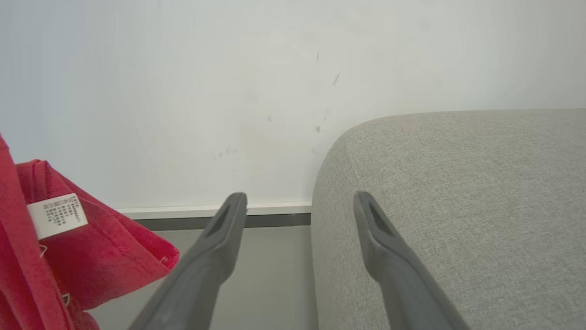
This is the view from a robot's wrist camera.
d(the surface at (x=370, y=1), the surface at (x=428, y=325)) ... 45.7 centimetres
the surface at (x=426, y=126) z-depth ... 30.3 centimetres
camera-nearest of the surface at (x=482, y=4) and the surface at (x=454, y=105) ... the surface at (x=482, y=4)
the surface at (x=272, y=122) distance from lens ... 50.4 centimetres
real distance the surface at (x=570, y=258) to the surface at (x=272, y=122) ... 44.0 centimetres
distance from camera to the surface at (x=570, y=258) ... 13.5 centimetres
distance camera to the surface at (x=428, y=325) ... 5.4 centimetres
